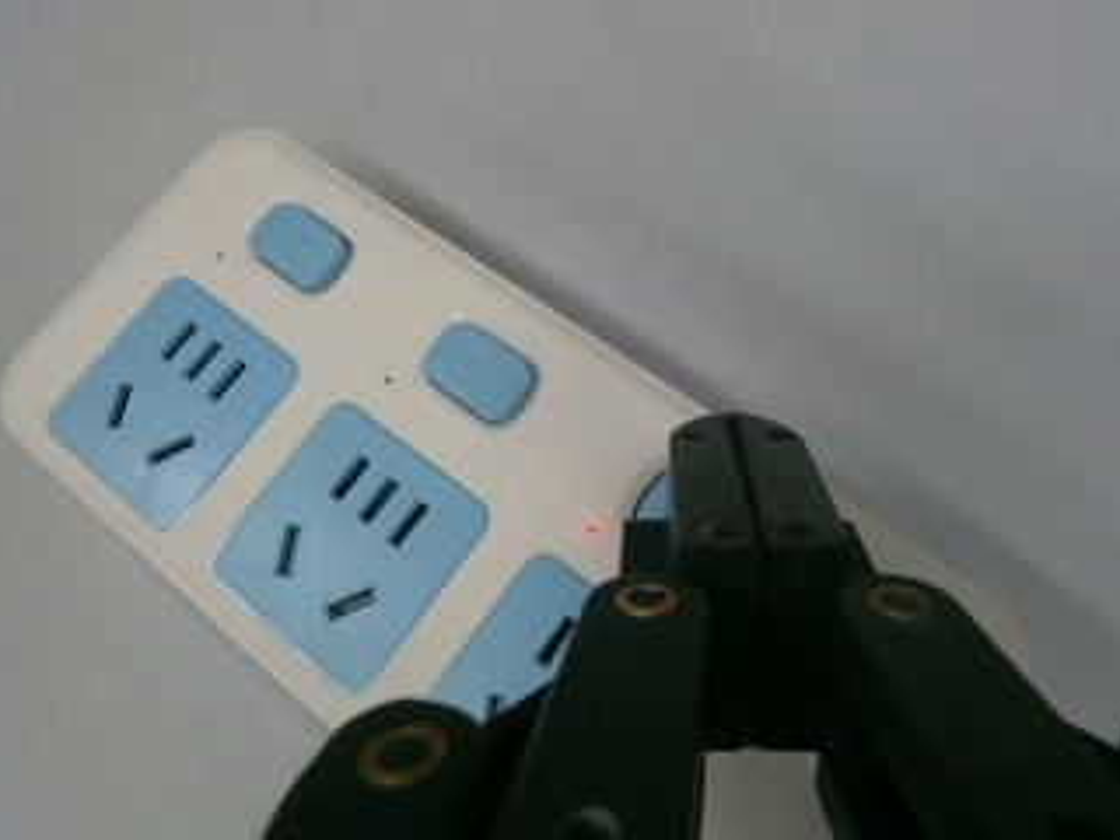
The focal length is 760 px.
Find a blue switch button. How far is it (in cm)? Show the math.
Position in the image: (484, 376)
Edge pixels: (459, 404), (500, 343)
Span in pixels = sqrt((500 - 459)^2 + (404 - 343)^2) = 73 px
Physical span ≈ 1.2 cm
Distance = focal length * physical span / span in pixels = 760 * 1.2 / 73 = 12.5 cm
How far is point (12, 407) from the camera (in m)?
0.131
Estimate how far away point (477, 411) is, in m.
0.118
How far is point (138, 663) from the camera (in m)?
0.146
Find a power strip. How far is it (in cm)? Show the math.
Position in the image: (355, 439)
Edge pixels: (216, 618), (459, 254)
Span in pixels = sqrt((459 - 216)^2 + (618 - 254)^2) = 438 px
Physical span ≈ 6.9 cm
Distance = focal length * physical span / span in pixels = 760 * 6.9 / 438 = 12.0 cm
